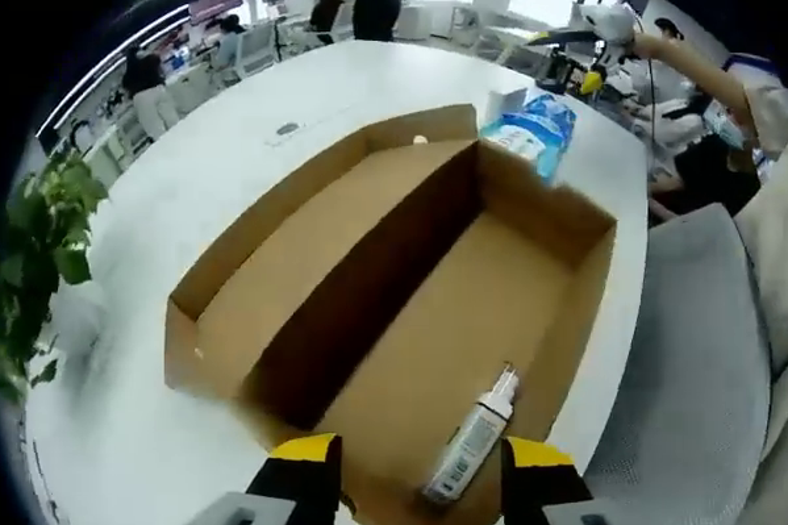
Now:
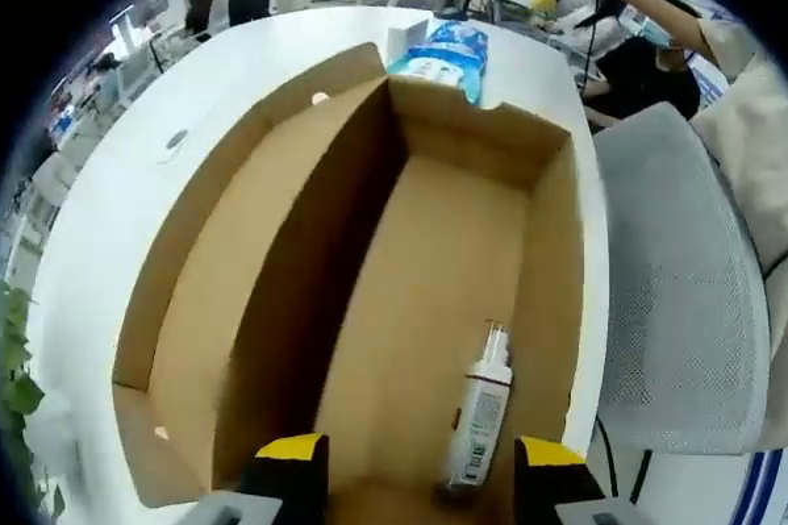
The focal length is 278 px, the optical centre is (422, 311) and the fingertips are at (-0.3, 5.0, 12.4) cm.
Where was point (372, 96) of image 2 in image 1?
[462, 153]
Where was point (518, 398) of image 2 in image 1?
[511, 431]
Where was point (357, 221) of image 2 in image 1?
[422, 254]
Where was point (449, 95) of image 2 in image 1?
[525, 168]
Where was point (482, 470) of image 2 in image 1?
[460, 484]
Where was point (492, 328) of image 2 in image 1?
[507, 369]
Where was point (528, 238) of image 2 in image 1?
[561, 307]
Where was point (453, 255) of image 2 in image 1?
[492, 304]
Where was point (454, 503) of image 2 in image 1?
[431, 506]
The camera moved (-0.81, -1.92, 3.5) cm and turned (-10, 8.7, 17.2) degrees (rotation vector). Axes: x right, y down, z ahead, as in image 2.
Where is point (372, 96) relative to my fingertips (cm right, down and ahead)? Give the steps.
Match in image 1: (462, 153)
Lens distortion: too large to triangulate
Depth ≈ 15.1 cm
Right of the camera ≈ -3.5 cm
Down from the camera ≈ -15.2 cm
From the fingertips = (right, down, depth) - fingertips = (-3.5, -15.2, 15.1) - (-0.3, 5.0, 12.4) = (-3.2, -20.2, 2.7) cm
Would the fingertips close on that exact spot? no
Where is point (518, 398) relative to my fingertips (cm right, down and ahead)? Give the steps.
Match in image 1: (511, 431)
Lens distortion: too large to triangulate
Depth ≈ 16.0 cm
Right of the camera ≈ 6.0 cm
Down from the camera ≈ 5.4 cm
From the fingertips = (right, down, depth) - fingertips = (6.0, 5.4, 16.0) - (-0.3, 5.0, 12.4) = (6.3, 0.4, 3.6) cm
Would the fingertips close on that exact spot? no
